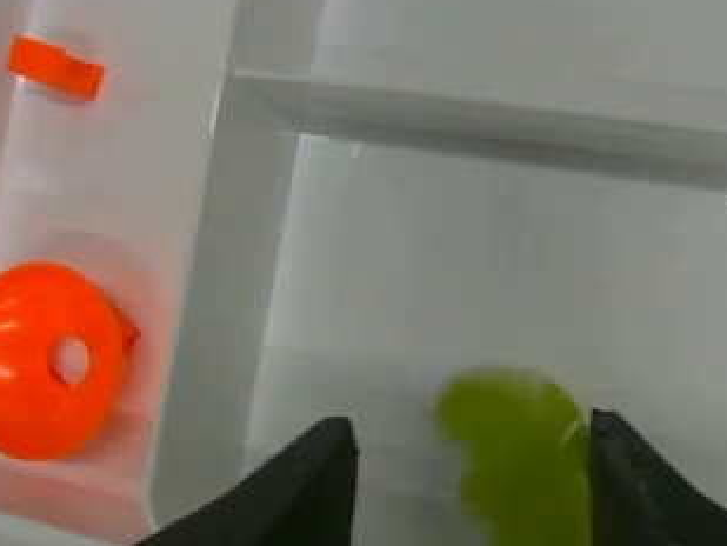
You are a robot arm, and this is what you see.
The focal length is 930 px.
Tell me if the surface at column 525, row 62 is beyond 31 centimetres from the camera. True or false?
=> False.
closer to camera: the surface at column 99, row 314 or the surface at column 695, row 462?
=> The surface at column 695, row 462.
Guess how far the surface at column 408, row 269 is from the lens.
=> 21.6 centimetres.
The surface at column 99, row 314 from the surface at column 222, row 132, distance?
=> 5.9 centimetres.
